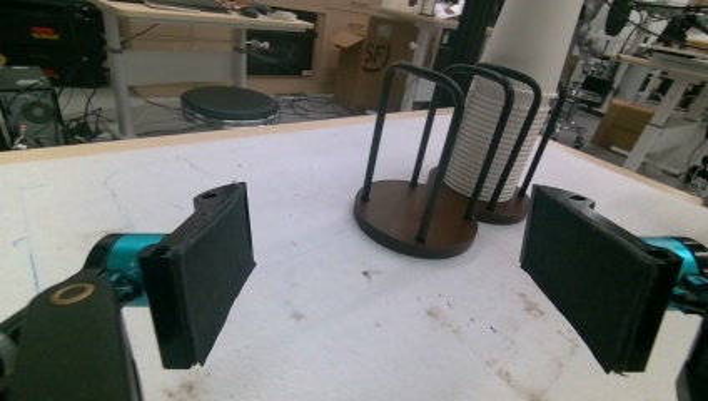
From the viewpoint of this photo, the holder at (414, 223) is 299 millimeters away.
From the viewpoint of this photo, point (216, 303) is 80 millimeters away.
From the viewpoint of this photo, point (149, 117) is 2003 millimeters away.
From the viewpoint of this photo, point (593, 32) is 3959 millimeters away.
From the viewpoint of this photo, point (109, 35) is 1483 millimeters away.
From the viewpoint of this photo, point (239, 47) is 1886 millimeters away.
